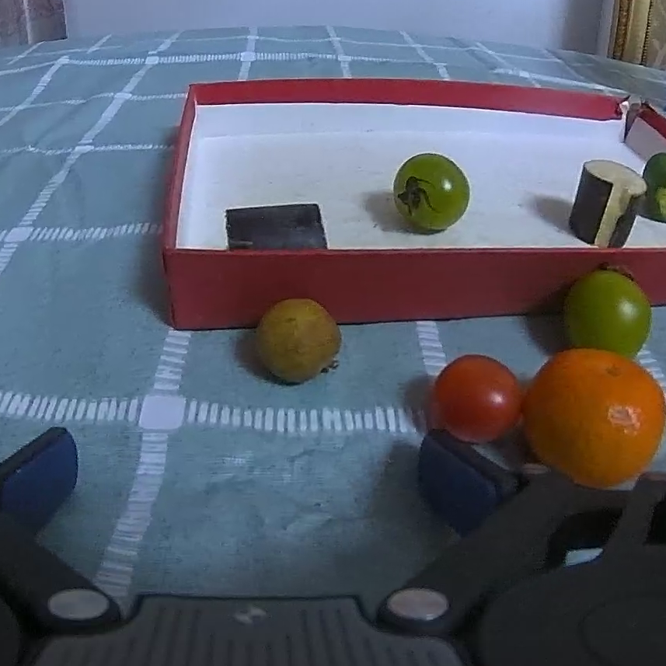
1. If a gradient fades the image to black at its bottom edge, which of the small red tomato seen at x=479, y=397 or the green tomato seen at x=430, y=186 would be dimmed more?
The small red tomato.
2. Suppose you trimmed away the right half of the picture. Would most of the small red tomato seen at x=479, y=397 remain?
No.
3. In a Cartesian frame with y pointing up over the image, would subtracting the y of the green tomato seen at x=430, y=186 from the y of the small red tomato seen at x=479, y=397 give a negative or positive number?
Negative.
